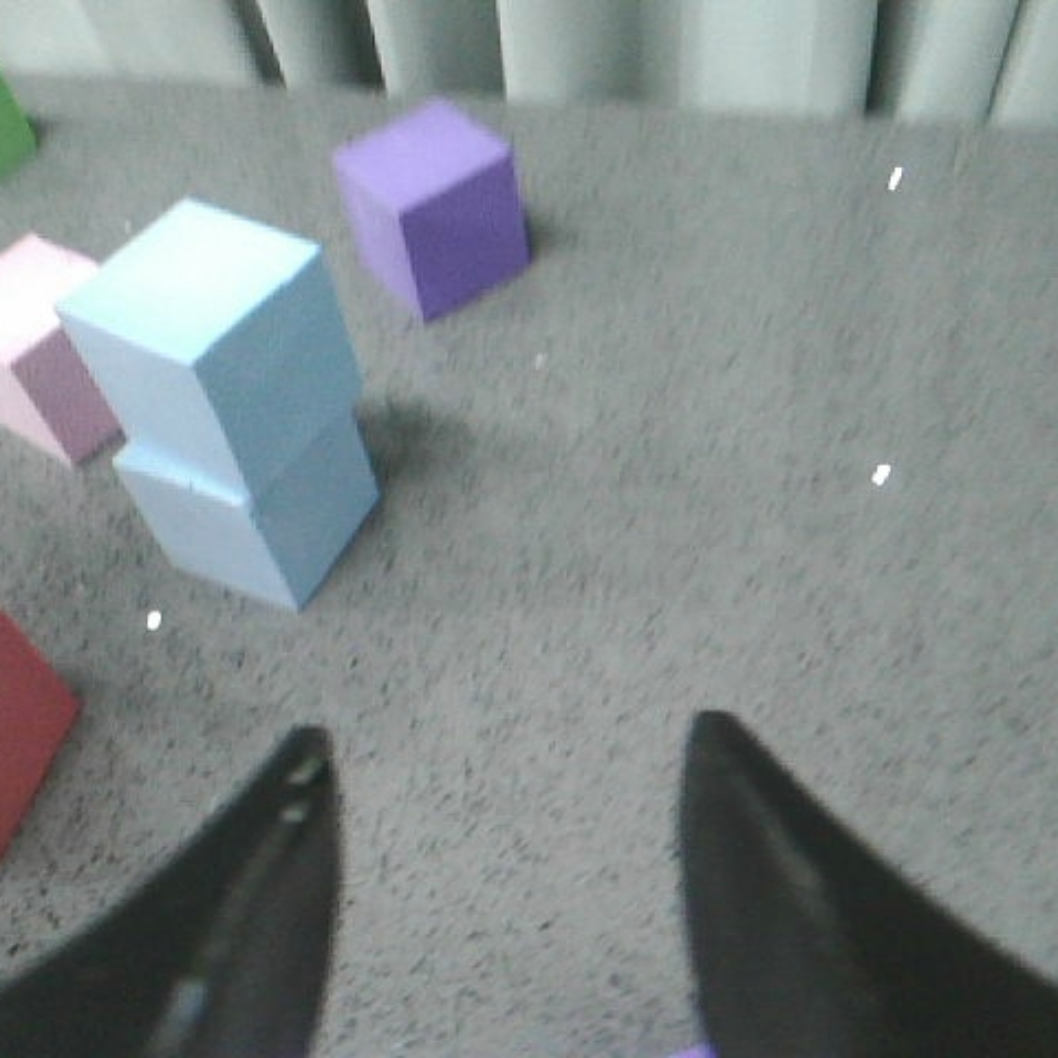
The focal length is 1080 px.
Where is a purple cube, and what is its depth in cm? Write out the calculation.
Position in the image: (428, 181)
Endpoints: (394, 122), (482, 293)
Size in the image = sqrt((482 - 394)^2 + (293 - 122)^2) = 192 px
Actual size ≈ 8.4 cm
Distance = focal length * actual size / size in the image = 1080 * 8.4 / 192 = 47.2 cm
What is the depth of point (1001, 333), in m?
0.443
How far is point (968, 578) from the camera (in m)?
0.371
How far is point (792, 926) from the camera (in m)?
0.078
